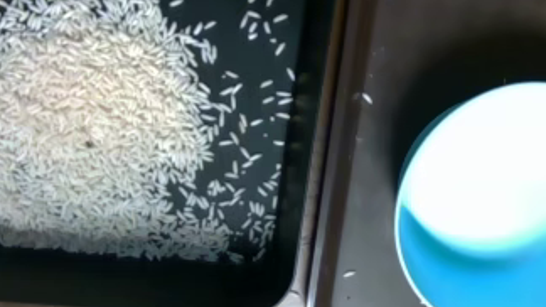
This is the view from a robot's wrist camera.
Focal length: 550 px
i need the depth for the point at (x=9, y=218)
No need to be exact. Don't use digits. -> Two hundred eighty millimetres.
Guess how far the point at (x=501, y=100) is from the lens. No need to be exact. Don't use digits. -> Two hundred fifty-five millimetres.
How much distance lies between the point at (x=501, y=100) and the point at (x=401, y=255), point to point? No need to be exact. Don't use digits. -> Ninety-two millimetres.
